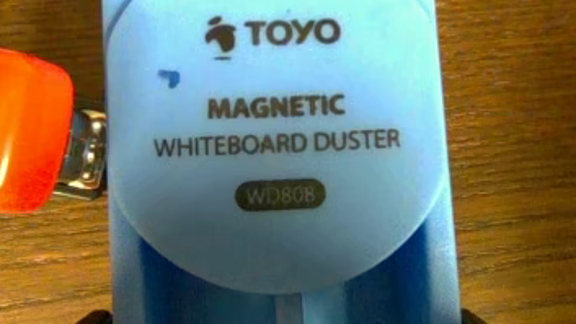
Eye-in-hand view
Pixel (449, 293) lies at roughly 82 mm from the camera.
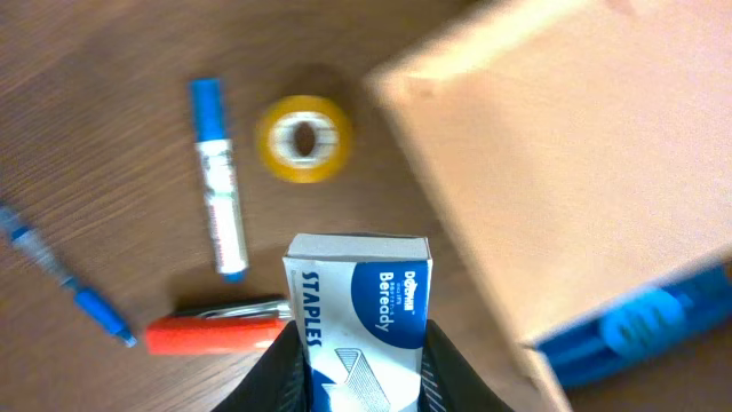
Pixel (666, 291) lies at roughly 251 mm from the camera.
